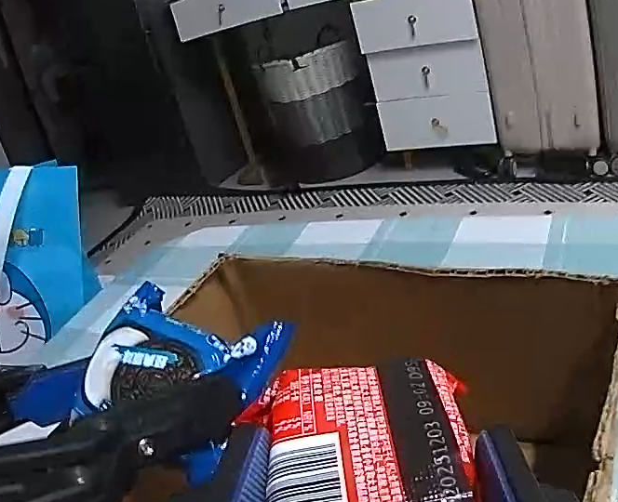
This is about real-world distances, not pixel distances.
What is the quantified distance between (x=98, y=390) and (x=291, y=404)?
6.0 cm

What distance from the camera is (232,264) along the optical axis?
31.3 centimetres

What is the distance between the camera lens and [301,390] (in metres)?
0.130

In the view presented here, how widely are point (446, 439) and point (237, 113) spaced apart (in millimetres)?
2266

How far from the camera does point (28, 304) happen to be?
615mm

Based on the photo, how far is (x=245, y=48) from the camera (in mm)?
2130

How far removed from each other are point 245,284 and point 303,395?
18.9 centimetres

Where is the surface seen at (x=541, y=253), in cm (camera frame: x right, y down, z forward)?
(19.1, 0.0, 44.5)

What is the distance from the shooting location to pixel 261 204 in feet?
7.006

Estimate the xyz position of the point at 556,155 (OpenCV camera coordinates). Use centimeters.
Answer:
(77.8, -31.7, 169.0)

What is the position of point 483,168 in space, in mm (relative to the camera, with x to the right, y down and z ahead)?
(579, -283, 1846)

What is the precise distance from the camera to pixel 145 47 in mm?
2081

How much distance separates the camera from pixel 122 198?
2.702 m

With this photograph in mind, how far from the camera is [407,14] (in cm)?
167.5

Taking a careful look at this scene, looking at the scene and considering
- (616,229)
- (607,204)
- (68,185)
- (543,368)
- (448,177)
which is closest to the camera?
(543,368)

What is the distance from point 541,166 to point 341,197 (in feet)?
2.252

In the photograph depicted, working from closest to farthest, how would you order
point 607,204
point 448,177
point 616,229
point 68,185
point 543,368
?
point 543,368 → point 616,229 → point 68,185 → point 607,204 → point 448,177

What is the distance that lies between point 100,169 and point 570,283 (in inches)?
106.51

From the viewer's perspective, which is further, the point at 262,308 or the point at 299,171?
the point at 299,171

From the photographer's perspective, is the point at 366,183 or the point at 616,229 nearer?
the point at 616,229

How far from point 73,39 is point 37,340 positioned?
206.9cm

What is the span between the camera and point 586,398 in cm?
23.5
